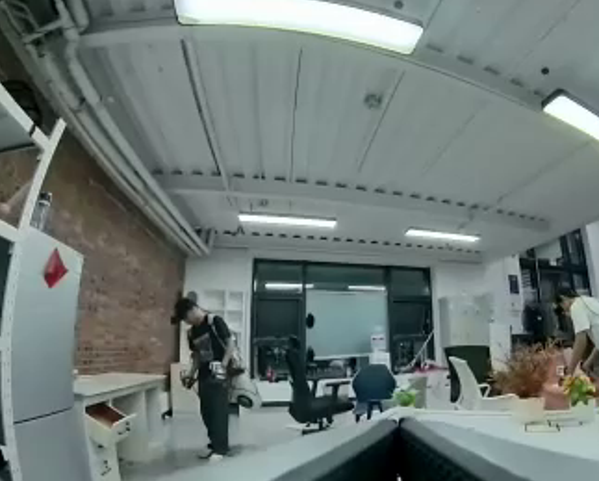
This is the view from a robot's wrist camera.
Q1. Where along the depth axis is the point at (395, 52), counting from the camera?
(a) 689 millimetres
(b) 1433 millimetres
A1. (b)

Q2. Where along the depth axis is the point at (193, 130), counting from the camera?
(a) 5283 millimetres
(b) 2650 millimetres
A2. (b)

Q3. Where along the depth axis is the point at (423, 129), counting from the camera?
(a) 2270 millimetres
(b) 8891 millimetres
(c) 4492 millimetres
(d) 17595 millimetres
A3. (a)

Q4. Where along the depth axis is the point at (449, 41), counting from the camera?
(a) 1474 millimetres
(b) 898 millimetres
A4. (a)

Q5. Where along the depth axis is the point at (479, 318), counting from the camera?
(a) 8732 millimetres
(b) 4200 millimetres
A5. (b)

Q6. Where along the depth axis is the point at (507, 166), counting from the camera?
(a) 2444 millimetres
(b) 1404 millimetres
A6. (a)

